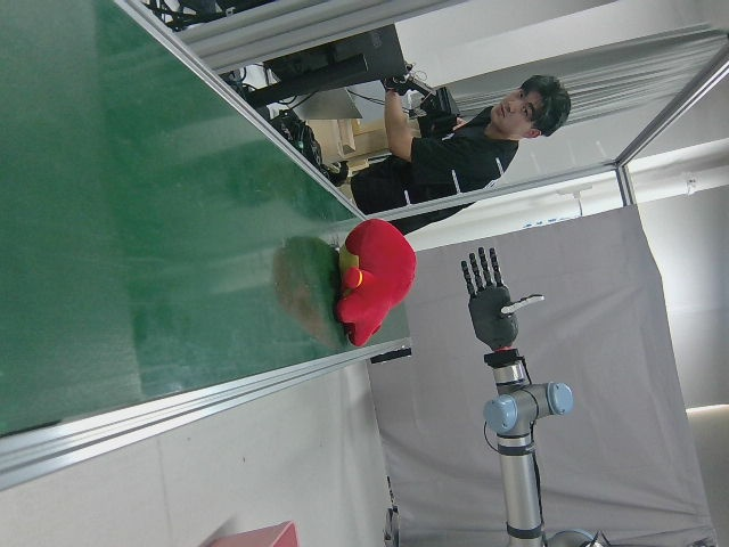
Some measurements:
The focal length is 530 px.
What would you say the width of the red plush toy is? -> 11.3 cm
